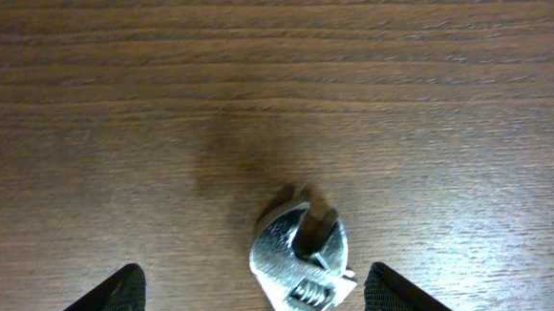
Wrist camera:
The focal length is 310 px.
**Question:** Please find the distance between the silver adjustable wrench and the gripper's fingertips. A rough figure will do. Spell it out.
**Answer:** Three centimetres

